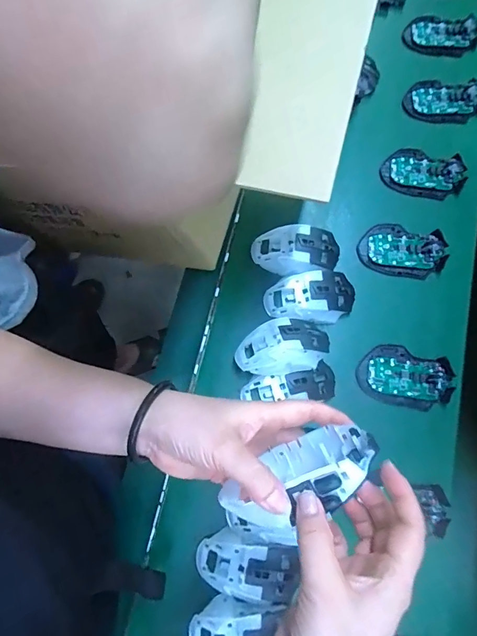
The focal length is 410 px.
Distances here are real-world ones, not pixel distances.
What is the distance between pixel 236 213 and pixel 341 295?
0.19 m

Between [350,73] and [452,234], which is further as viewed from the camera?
[452,234]

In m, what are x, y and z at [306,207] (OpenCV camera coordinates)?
(0.096, -0.156, 0.583)

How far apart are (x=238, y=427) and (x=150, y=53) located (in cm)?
22.5

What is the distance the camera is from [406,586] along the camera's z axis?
0.803 feet

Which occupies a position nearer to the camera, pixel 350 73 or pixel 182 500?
pixel 350 73

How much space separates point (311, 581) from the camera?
23.4 centimetres

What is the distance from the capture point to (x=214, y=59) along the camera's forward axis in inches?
4.49

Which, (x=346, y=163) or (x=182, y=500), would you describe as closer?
(x=182, y=500)

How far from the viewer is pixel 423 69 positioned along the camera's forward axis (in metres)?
0.66

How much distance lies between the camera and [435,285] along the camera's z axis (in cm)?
56.2

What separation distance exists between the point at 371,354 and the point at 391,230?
18.0 cm

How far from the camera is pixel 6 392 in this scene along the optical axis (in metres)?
0.28

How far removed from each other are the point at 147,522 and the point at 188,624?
0.381 feet

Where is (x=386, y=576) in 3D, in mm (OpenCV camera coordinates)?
(88, 153, 244)

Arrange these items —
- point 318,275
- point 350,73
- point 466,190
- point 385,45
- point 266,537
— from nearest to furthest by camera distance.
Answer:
point 350,73
point 266,537
point 318,275
point 466,190
point 385,45

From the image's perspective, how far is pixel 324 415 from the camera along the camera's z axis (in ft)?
1.02

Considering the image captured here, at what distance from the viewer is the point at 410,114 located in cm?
63.2

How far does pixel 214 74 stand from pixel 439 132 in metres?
0.64

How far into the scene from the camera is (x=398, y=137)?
0.62m

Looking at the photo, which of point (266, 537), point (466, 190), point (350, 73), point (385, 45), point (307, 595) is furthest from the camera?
point (385, 45)

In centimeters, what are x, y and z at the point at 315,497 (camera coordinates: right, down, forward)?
(4.9, 11.4, 26.2)

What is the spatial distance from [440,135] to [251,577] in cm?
65.4
